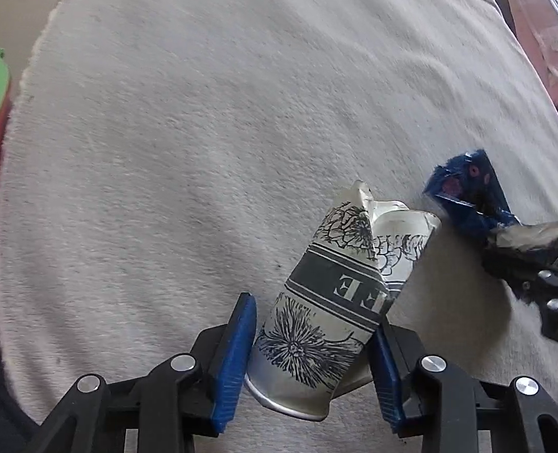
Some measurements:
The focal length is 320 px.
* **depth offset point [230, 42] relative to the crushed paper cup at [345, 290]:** 10.6 cm
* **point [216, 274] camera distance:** 16.3 cm
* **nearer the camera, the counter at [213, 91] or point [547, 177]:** the counter at [213, 91]
